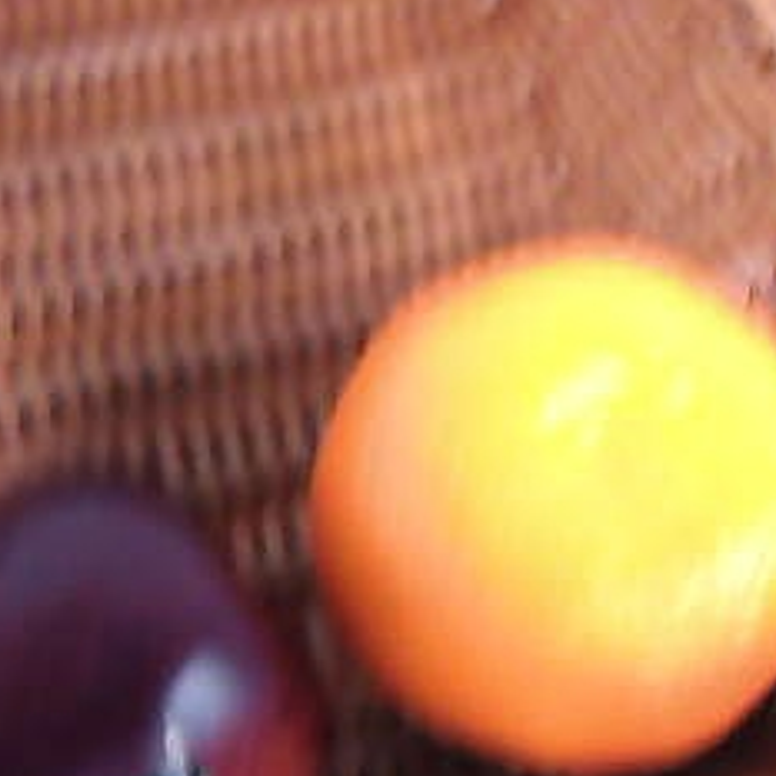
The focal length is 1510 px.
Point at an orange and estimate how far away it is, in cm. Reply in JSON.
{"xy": [581, 471], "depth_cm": 19.8}
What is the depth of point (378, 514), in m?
0.204
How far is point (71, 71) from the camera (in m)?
0.282
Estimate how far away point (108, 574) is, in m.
0.188
